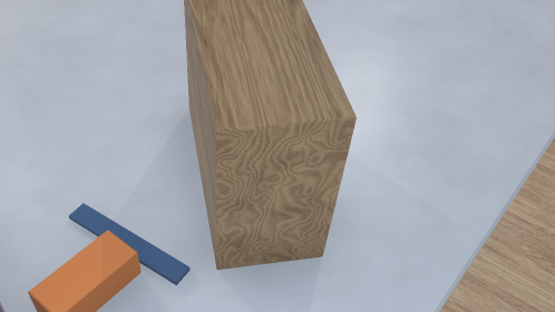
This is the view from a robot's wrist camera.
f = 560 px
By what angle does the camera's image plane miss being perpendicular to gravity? Roughly 46 deg.
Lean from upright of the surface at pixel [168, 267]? Roughly 90 deg.
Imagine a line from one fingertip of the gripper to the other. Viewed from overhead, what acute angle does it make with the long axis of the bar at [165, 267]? Roughly 33 deg.
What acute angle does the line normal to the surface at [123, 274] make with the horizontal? Roughly 0 deg.
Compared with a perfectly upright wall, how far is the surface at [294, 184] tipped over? Roughly 0 deg.
